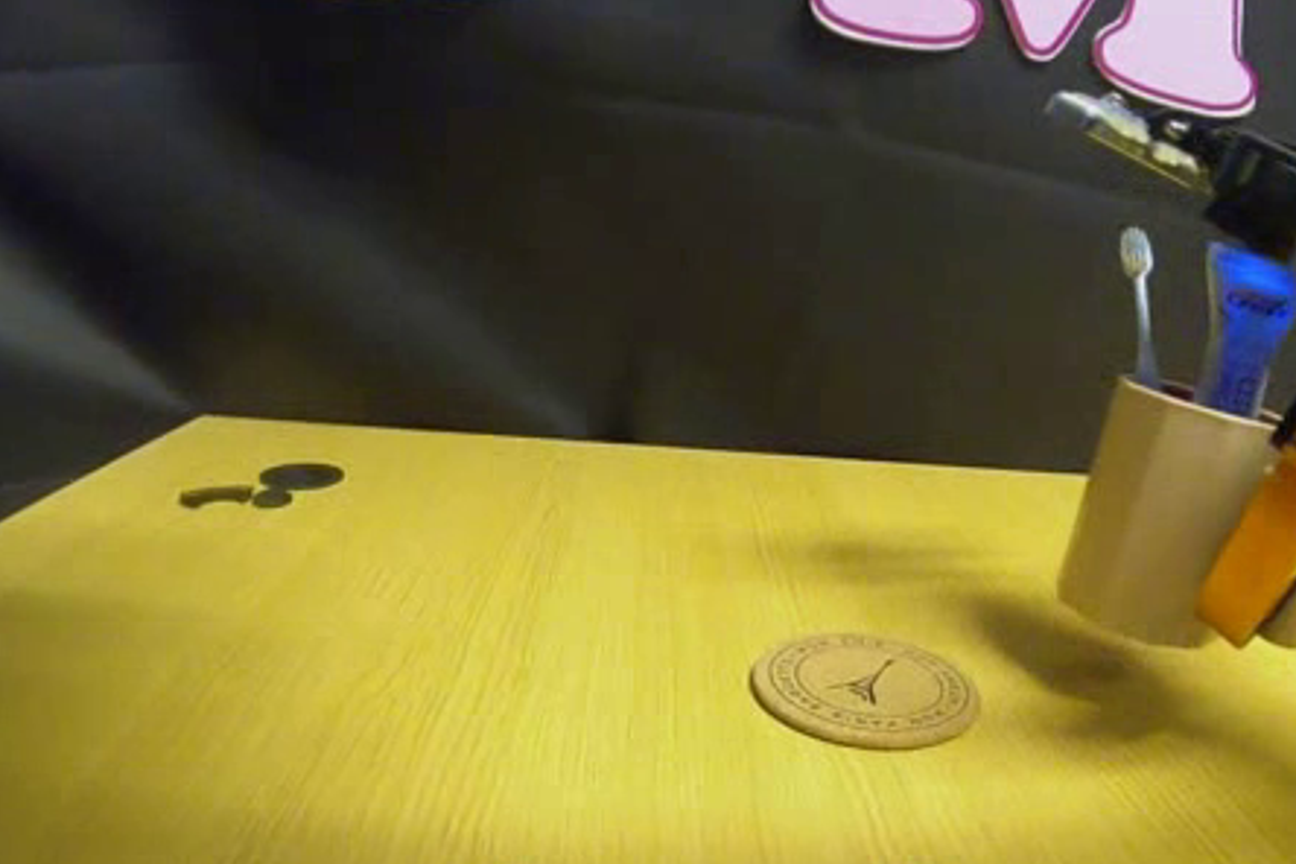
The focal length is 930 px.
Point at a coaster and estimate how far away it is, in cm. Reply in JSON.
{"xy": [877, 696], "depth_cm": 37.0}
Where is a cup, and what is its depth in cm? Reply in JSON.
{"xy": [1186, 453], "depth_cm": 34.0}
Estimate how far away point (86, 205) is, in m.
0.513
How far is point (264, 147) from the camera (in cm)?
53.1
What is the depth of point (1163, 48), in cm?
55.0
